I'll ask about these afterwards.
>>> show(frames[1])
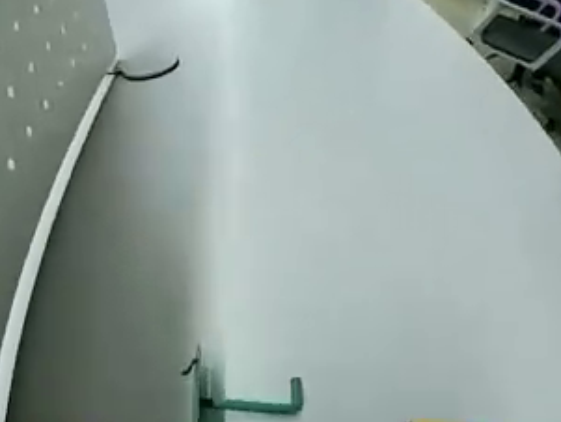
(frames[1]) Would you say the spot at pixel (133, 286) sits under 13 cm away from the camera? No.
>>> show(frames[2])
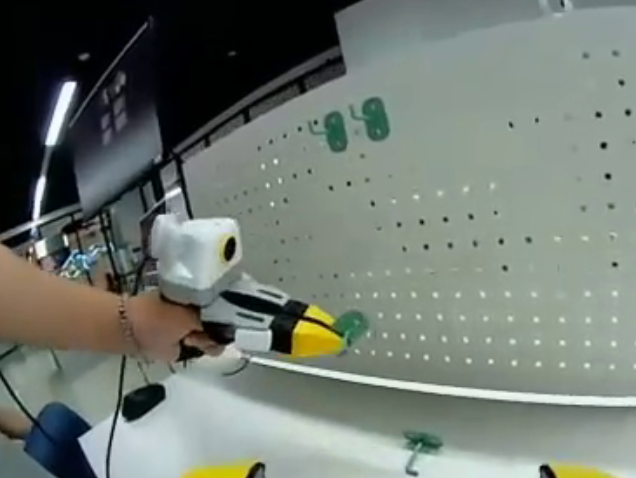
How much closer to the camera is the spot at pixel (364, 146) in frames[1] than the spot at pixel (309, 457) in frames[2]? 10.5 cm.
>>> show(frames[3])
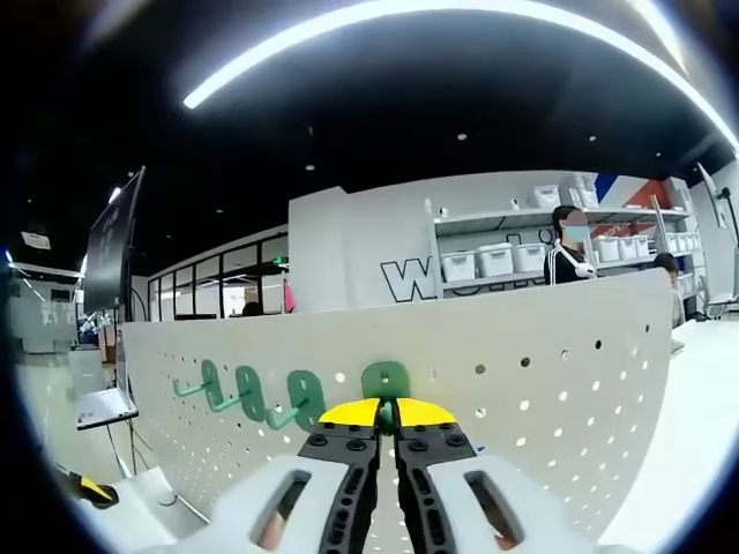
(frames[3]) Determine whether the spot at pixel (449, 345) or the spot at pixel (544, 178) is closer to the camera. The spot at pixel (449, 345).
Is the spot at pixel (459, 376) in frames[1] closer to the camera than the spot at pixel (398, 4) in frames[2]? Yes.
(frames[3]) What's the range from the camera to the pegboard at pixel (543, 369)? 10.7 cm.
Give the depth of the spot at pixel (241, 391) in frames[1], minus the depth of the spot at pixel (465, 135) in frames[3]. -190.2 cm.
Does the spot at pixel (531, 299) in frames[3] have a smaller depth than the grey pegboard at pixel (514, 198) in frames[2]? Yes.
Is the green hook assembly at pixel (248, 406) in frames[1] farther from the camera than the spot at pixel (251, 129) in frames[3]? No.
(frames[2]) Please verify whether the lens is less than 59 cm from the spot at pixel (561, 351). Yes.
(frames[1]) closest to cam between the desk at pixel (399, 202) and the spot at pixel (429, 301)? The spot at pixel (429, 301).
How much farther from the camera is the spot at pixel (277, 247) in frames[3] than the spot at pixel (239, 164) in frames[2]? 302.2 cm.
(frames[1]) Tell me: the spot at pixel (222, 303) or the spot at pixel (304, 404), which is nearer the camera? The spot at pixel (304, 404).
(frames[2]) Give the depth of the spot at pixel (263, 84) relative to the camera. 420.7 cm.
